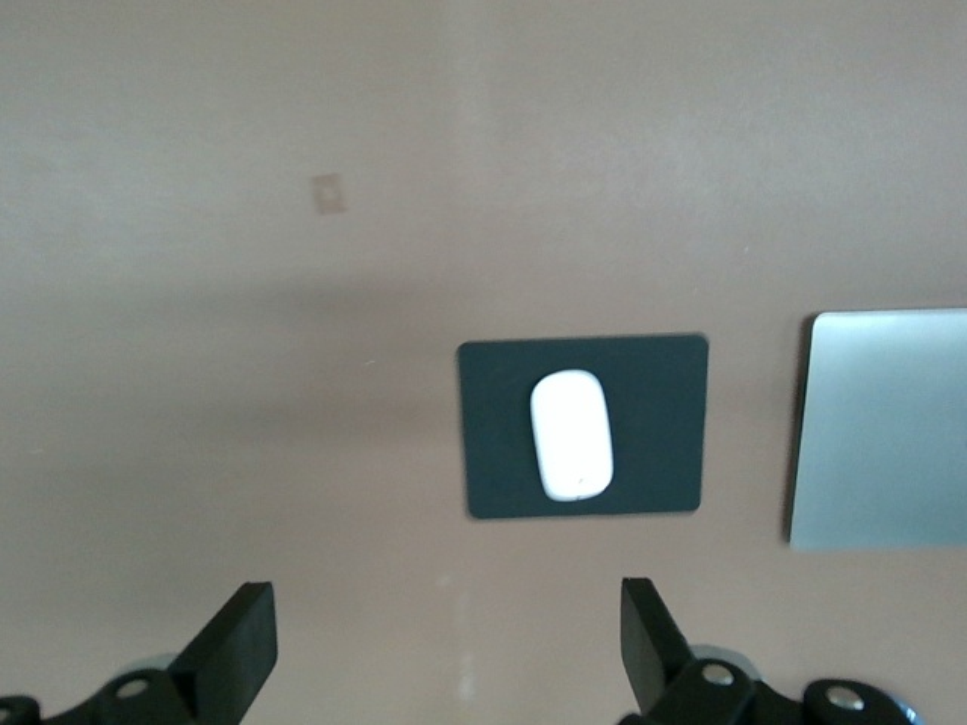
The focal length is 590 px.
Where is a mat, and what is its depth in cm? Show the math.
Position in the image: (667, 438)
Opposite edges: (461, 431), (704, 422)
Apparent size = √((704 − 461)² + (431 − 422)²) = 243 px
True size ≈ 20.9 cm
Distance from the camera = focal length × true size ÷ apparent size = 590 × 20.9 ÷ 243 = 50.7 cm
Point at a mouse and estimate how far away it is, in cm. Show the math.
Position in the image: (573, 435)
Opposite edges: (562, 370), (581, 499)
Apparent size = √((581 − 562)² + (499 − 370)²) = 130 px
True size ≈ 11.5 cm
Distance from the camera = focal length × true size ÷ apparent size = 590 × 11.5 ÷ 130 = 52.2 cm
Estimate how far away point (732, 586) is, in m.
0.544
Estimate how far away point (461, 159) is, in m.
0.446
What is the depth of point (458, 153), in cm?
44.5
